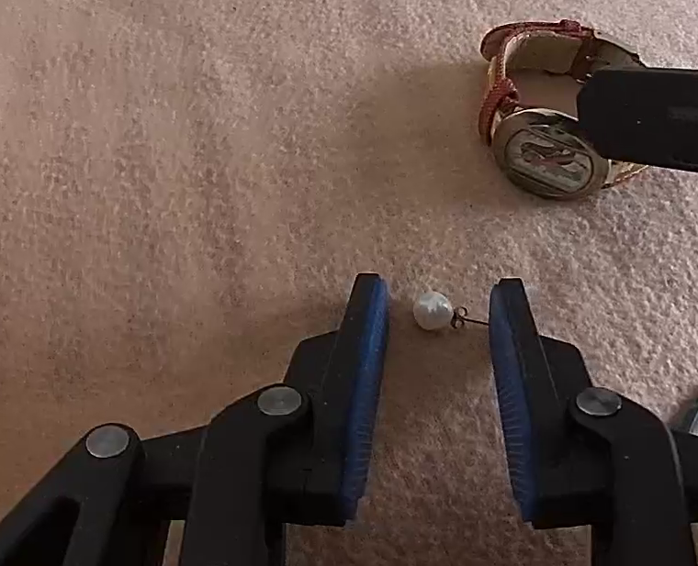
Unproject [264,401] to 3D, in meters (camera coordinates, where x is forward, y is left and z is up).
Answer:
(0.084, 0.013, -0.018)

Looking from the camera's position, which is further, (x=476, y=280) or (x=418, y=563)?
(x=476, y=280)

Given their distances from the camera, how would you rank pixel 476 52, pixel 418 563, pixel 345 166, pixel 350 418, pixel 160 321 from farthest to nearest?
1. pixel 476 52
2. pixel 345 166
3. pixel 160 321
4. pixel 418 563
5. pixel 350 418

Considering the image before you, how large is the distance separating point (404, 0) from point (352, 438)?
0.16 meters

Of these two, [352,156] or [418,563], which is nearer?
[418,563]

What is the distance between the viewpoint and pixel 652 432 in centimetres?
7.0

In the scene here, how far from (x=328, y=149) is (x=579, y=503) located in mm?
110

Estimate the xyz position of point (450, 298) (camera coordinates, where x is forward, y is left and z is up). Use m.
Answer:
(0.131, -0.023, -0.004)

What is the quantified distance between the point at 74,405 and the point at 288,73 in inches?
4.34

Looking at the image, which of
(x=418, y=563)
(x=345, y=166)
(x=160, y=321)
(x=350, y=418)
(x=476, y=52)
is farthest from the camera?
(x=476, y=52)

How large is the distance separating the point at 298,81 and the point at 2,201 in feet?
0.31

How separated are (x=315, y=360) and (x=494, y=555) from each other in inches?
2.19

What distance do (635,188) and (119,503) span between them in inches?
5.90

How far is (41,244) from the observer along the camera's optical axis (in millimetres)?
130

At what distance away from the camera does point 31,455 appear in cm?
10.8

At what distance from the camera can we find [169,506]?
0.07 metres

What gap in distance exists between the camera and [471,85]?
0.16m

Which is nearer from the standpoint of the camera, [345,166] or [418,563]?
[418,563]

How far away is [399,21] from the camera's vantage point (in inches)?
6.85

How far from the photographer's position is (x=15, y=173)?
13.9 cm

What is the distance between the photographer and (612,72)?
0.301ft

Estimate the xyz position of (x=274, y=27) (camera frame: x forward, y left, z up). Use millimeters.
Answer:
(169, 26, 81)

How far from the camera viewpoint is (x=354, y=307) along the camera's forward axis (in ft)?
0.36
